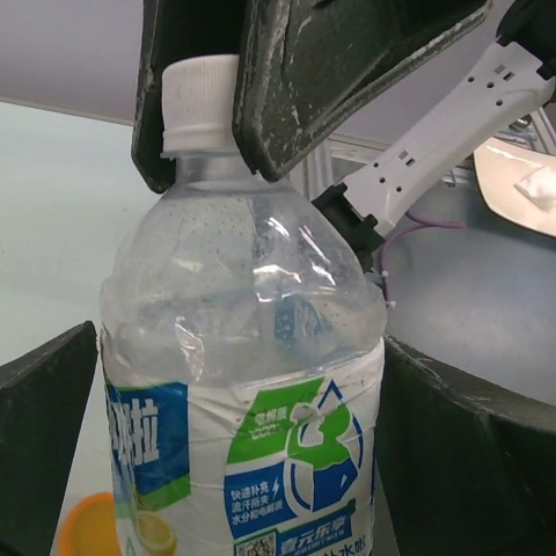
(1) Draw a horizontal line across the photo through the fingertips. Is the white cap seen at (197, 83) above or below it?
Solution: above
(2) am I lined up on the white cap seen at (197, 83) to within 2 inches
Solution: no
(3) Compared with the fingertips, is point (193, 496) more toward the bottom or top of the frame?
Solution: bottom
